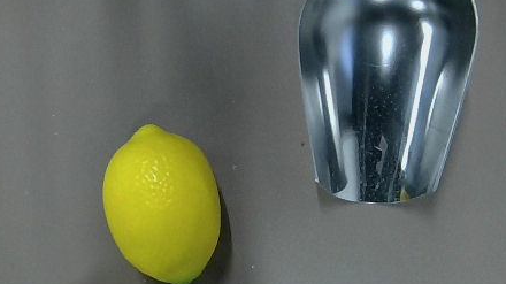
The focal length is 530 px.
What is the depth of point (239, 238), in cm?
33.9
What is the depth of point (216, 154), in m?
0.34
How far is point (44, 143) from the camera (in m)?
0.36
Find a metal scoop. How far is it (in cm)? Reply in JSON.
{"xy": [388, 18], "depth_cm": 29.1}
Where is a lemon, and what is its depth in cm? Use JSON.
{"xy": [160, 192], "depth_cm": 28.2}
